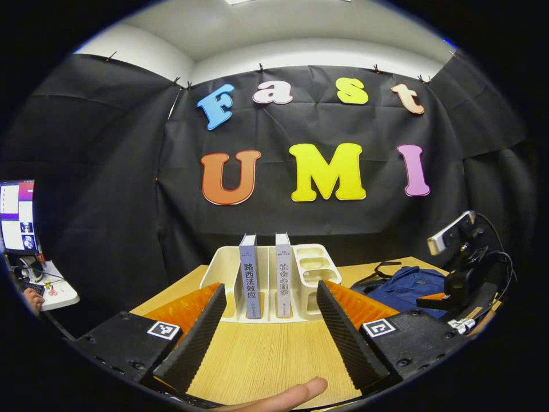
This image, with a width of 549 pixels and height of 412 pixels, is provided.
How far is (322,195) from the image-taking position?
790 mm

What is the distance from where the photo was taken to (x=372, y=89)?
2.579ft

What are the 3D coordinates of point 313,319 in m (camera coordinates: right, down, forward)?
(0.100, 0.320, 0.361)

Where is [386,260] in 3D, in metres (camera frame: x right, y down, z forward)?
(0.564, 0.303, 0.744)

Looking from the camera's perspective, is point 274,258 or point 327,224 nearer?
point 274,258

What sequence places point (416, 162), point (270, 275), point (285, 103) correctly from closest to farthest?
point (270, 275) < point (416, 162) < point (285, 103)

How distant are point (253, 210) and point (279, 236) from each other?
0.362 meters

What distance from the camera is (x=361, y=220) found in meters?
0.750

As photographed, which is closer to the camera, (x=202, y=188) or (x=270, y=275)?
(x=270, y=275)

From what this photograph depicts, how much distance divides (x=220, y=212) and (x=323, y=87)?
1.012 meters

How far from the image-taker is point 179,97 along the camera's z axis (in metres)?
0.933

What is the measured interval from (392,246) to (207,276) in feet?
2.679

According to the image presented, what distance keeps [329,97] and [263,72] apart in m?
0.498

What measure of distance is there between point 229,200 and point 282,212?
25.2 centimetres

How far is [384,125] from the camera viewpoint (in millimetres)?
754

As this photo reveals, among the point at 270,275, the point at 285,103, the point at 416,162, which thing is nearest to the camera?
the point at 270,275

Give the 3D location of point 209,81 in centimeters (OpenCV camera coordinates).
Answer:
(-46.8, -103.4, 95.7)

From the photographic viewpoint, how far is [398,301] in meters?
0.330

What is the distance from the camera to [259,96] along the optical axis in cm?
87.3

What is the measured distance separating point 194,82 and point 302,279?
5.168ft

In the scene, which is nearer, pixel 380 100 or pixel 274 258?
pixel 274 258

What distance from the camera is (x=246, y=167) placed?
83.1 cm

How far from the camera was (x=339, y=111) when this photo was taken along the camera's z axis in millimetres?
813
